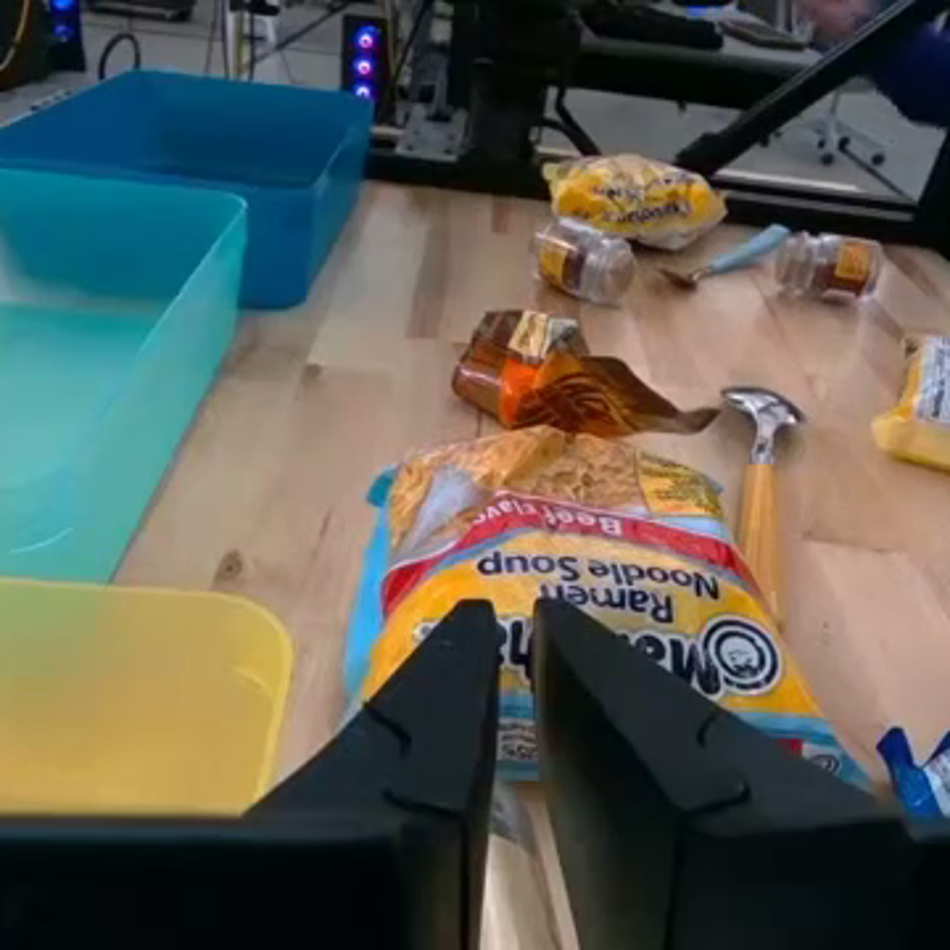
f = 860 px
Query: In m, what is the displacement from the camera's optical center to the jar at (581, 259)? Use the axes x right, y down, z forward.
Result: 0.085, -0.134, 0.511
